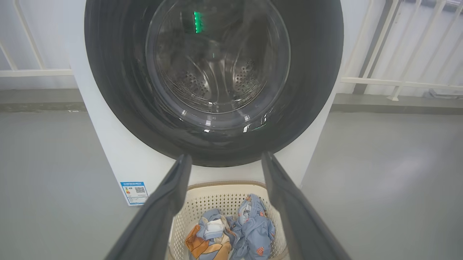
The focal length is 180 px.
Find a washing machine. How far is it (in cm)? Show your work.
Pixel: (206, 73)
Endpoints: (85, 102), (331, 102)
Apparent span = 331 - 85 = 246 px
Actual span ≈ 57.9 cm
Depth = focal length · actual span / apparent span = 180 · 57.9 / 246 = 42.4 cm
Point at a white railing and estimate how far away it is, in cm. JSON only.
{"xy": [60, 73], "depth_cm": 100.9}
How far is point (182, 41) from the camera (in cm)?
37.1
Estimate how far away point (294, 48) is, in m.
0.355
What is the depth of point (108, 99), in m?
0.358
